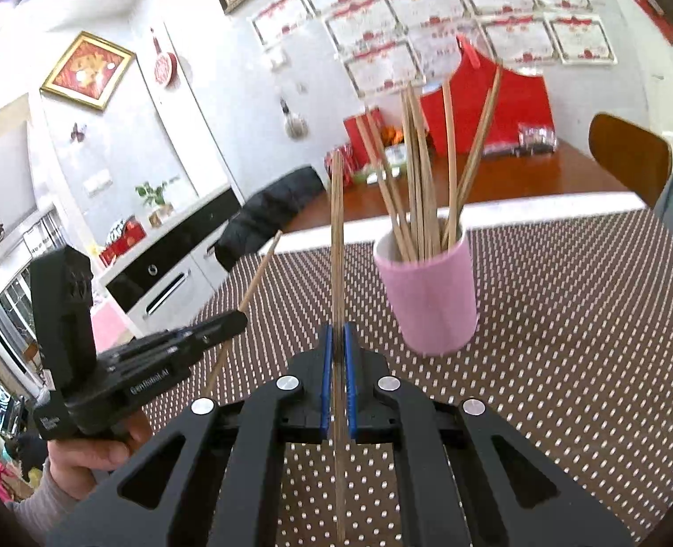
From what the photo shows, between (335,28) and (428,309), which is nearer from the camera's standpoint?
(428,309)

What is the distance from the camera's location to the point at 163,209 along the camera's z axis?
42.18 inches

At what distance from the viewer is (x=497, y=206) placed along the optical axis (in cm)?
39.0

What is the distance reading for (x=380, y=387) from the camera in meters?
0.078

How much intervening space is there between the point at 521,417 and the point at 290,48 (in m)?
1.270

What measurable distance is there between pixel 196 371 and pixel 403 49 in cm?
109.3

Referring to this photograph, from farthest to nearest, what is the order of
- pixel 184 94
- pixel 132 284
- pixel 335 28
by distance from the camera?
1. pixel 184 94
2. pixel 132 284
3. pixel 335 28

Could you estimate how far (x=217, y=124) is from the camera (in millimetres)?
1193

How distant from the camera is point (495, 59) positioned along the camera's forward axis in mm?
592

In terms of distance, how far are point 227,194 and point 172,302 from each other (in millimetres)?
645

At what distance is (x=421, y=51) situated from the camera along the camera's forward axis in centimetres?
68.6

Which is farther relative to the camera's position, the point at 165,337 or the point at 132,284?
the point at 132,284

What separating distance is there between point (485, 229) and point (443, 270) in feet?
0.766

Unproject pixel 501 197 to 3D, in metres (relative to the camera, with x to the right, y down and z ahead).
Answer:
(0.300, -0.136, 0.418)

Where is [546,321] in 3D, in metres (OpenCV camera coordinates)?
(0.202, 0.049, 0.204)

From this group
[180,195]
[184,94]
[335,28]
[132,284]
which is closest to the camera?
[335,28]

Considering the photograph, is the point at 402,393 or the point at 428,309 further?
the point at 428,309

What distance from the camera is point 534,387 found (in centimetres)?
16.6

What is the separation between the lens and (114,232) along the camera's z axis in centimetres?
92.8

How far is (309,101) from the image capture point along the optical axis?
38.08 inches

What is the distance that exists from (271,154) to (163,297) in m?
0.833

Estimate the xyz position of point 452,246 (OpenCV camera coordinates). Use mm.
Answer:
(96, -22, 212)

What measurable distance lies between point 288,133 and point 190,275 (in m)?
0.796
